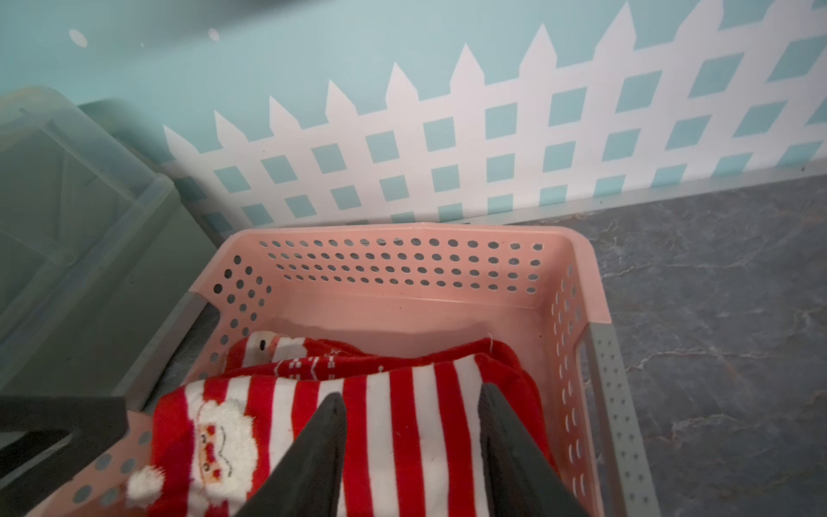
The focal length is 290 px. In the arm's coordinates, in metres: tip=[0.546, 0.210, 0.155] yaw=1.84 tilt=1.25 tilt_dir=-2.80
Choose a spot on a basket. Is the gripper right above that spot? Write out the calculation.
Basket: at (400, 289)
Going straight down, the gripper lands at: (447, 475)
Offset right in the image ≈ -0.034 m
Offset up in the image ≈ 0.143 m
Image right, in the arm's axes = (cos(yaw), sin(yaw)) = (cos(1.84), sin(1.84)) = (-0.266, 0.964)
Image up, in the arm's axes = (-sin(yaw), cos(yaw)) = (-0.964, -0.266)
Move = offset right × image right + offset up × image up = -0.034 × (-0.266, 0.964) + 0.143 × (-0.964, -0.266) = (-0.129, -0.071) m
Target = tip + move = (0.546, 0.210) + (-0.129, -0.071) = (0.417, 0.139) m
Distance to move = √((-0.129)² + (-0.071)²) = 0.147 m
Lined up (within 0.02 m)? 0.147 ≥ 0.02, so no
